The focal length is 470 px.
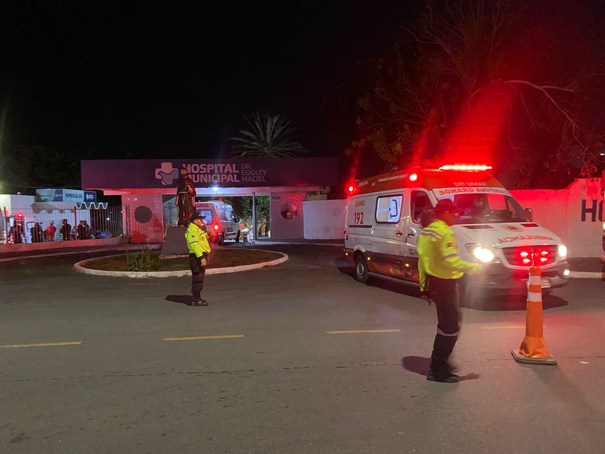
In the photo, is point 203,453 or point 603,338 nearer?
point 203,453

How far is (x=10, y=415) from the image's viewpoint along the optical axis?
162 inches

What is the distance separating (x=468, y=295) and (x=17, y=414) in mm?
6490

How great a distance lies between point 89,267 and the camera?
1448 centimetres

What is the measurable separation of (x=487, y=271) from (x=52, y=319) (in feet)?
23.8

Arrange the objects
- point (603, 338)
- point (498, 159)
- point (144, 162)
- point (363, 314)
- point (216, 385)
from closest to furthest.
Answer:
point (216, 385) → point (603, 338) → point (363, 314) → point (498, 159) → point (144, 162)

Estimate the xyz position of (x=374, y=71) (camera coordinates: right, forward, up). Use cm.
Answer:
(307, 2023, 667)

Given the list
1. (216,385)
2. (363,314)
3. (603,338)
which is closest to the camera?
(216,385)

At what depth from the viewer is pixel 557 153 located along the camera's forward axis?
1670 centimetres

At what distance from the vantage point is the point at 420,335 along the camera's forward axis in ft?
21.3

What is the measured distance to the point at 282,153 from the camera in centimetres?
3625

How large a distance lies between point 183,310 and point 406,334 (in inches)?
160

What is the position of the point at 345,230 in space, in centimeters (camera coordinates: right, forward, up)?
(111, 1211, -10)

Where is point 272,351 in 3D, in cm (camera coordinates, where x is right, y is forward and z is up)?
(-38, 589, -155)

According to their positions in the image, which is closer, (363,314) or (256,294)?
(363,314)

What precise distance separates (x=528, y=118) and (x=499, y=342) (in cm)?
1375

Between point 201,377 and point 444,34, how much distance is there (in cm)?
1545

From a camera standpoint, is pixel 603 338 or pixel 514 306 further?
pixel 514 306

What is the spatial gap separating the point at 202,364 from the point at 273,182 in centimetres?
1995

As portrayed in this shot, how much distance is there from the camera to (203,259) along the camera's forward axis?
28.1ft

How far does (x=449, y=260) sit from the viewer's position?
460 centimetres

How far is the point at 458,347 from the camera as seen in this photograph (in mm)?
5848

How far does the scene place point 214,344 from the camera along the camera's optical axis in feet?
20.4
